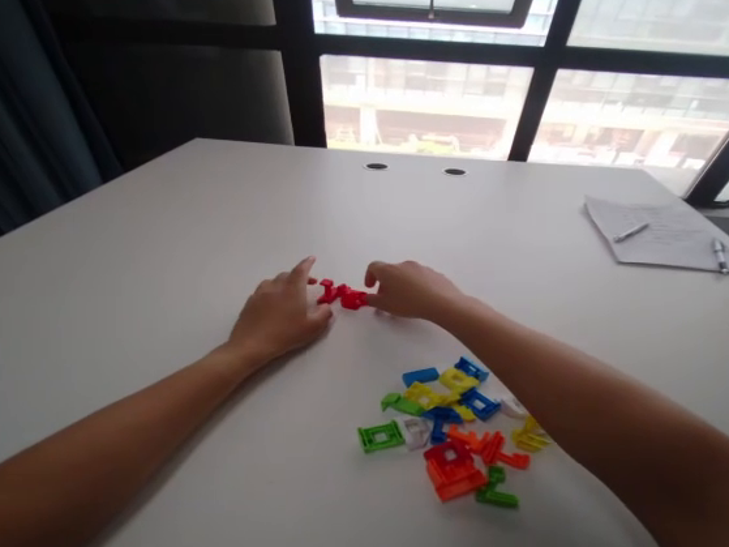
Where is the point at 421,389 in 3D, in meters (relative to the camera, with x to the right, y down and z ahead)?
(0.057, 0.154, 0.385)

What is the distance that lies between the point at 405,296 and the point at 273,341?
146 mm

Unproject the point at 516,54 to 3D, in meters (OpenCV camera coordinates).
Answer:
(0.492, -0.920, 1.369)

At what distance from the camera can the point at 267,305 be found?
44.4 centimetres

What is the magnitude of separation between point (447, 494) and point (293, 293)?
295 mm

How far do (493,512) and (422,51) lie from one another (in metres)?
1.63

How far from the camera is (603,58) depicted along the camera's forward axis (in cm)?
136.0

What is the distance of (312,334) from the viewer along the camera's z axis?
446 mm

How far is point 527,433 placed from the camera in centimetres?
34.0

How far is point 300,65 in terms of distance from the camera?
1548 millimetres

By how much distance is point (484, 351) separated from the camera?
13.55 inches

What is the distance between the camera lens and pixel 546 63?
136.6cm

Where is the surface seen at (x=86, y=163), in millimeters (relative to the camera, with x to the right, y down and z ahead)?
(-1056, -544, 1746)

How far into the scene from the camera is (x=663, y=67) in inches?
54.40

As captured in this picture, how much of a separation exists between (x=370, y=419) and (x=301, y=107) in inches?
62.98

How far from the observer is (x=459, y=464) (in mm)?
307
